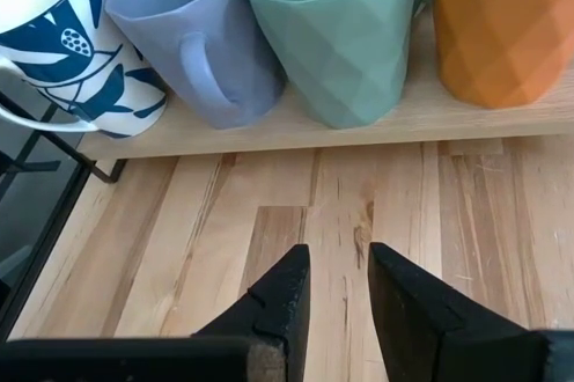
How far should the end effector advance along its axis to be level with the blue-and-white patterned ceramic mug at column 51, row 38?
About 137 mm.
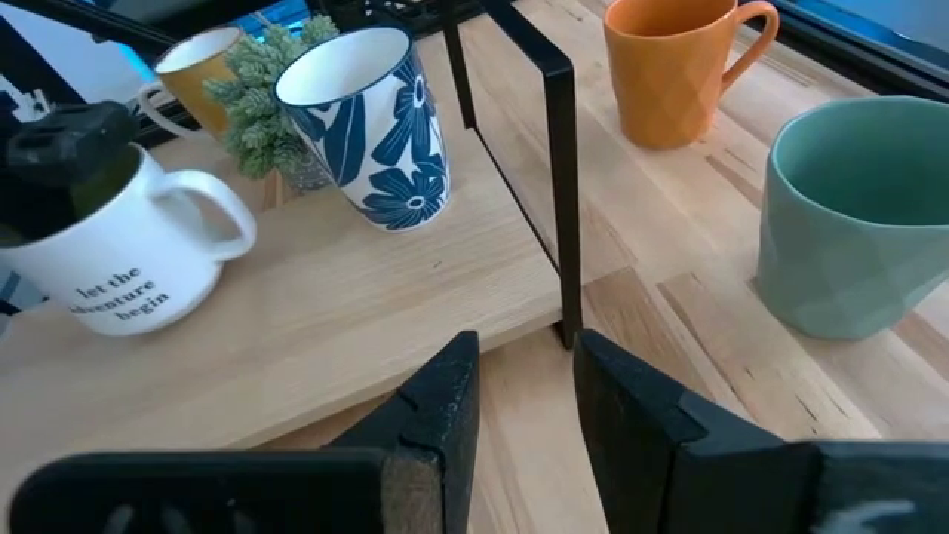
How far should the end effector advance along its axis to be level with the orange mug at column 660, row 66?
About 258 mm.
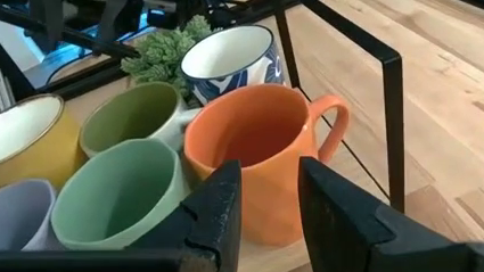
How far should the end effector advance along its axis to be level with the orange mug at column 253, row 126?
About 170 mm.
